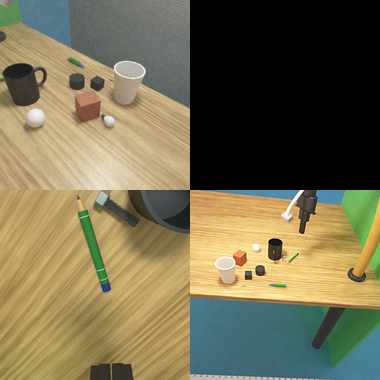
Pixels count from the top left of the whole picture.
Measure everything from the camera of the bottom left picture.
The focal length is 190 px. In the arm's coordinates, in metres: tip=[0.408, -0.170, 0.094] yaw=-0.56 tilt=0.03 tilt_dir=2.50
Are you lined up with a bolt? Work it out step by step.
Bolt: pixel (115, 208)
Going straight down, the gripper lands at: (110, 289)
Gap right in the picture ~ 0.008 m
Gap up in the picture ~ 0.098 m
Picture right, in the arm's axes = (cos(yaw), sin(yaw)) = (cos(-0.56), sin(-0.56)) = (0.847, -0.531)
Picture up, in the arm's axes = (-sin(yaw), cos(yaw)) = (0.531, 0.847)
Move = gap right * picture right + gap up * picture up = 0.008 * (0.847, -0.531) + 0.098 * (0.531, 0.847) = (0.059, 0.079) m
New position = tip + move = (0.408, -0.170) + (0.059, 0.079) = (0.467, -0.091) m
Distance to move = sqrt(0.059**2 + 0.079**2) = 0.099 m
Lined up (within 0.02 m)? 0.099 >= 0.02, so no
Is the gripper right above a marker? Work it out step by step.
Marker: pixel (93, 246)
Going straight down, the gripper lands at: (110, 289)
Gap right in the picture ~ -0.018 m
Gap up in the picture ~ 0.059 m
Picture right, in the arm's axes = (cos(yaw), sin(yaw)) = (cos(-0.56), sin(-0.56)) = (0.847, -0.531)
Picture up, in the arm's axes = (-sin(yaw), cos(yaw)) = (0.531, 0.847)
Move = gap right * picture right + gap up * picture up = -0.018 * (0.847, -0.531) + 0.059 * (0.531, 0.847) = (0.016, 0.060) m
New position = tip + move = (0.408, -0.170) + (0.016, 0.060) = (0.424, -0.110) m
Distance to move = sqrt(0.016**2 + 0.060**2) = 0.062 m
Lined up (within 0.02 m)? 0.062 >= 0.02, so no
